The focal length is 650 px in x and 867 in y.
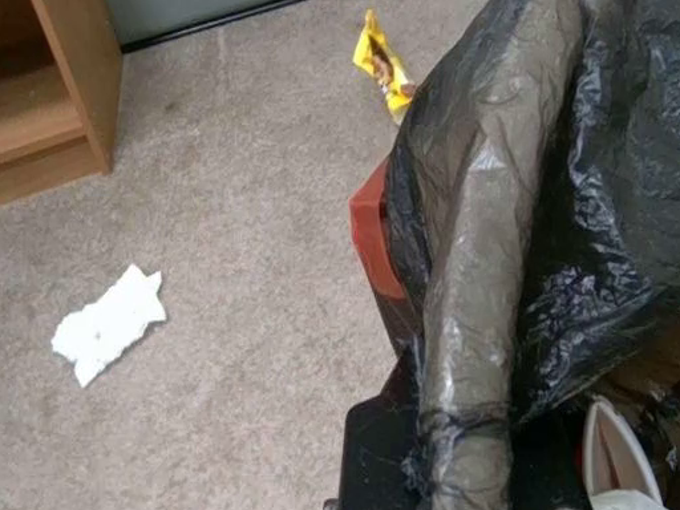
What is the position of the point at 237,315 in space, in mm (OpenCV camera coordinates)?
(-126, 58, 815)

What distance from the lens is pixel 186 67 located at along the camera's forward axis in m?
1.213

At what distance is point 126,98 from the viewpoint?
1.184 metres

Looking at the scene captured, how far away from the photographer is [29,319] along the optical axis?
2.896ft

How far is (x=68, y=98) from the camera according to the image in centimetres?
108.0

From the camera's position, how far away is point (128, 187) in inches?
40.28

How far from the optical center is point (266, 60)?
3.859 ft

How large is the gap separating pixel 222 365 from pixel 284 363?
7.7cm

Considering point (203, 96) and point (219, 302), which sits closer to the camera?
point (219, 302)

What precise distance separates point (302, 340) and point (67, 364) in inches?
11.69

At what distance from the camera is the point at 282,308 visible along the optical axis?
0.807 meters

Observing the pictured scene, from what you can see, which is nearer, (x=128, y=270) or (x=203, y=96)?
(x=128, y=270)

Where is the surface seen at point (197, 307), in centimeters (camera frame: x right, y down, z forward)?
(-17.9, 5.1, 83.8)

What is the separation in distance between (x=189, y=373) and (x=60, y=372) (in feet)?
0.555

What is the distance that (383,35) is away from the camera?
1.078 m

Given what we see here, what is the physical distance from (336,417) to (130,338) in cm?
29.4

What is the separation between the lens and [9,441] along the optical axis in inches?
29.98

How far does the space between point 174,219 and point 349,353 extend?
13.63 inches

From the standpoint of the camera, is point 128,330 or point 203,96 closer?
point 128,330

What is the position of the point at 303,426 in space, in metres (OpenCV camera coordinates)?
(-0.038, 0.140, 0.697)

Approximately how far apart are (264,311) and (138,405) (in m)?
0.168
